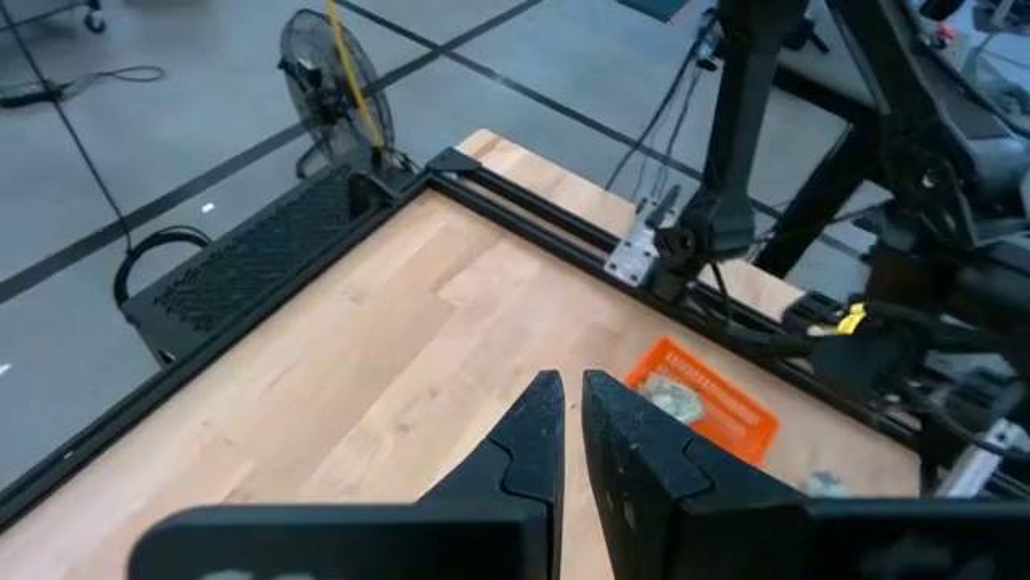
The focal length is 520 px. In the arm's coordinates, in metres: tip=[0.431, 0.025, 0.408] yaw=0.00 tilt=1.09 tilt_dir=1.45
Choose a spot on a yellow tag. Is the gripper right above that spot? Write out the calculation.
Yellow tag: at (848, 323)
Going straight down, the gripper lands: below the picture
Offset right in the picture ≈ 0.330 m
Offset up in the picture ≈ 0.225 m
Picture right, in the arm's axes = (cos(yaw), sin(yaw)) = (cos(0.00), sin(0.00)) = (1.000, 0.000)
Picture up, in the arm's axes = (-sin(yaw), cos(yaw)) = (0.000, 1.000)
Move = offset right · picture right + offset up · picture up = 0.330 · (1.000, 0.000) + 0.225 · (0.000, 1.000) = (0.330, 0.225) m
Target = tip + move = (0.431, 0.025) + (0.330, 0.225) = (0.761, 0.250) m
Distance to move = √(0.330² + 0.225²) = 0.399 m
Lined up (within 0.02 m)? 0.399 ≥ 0.02, so no
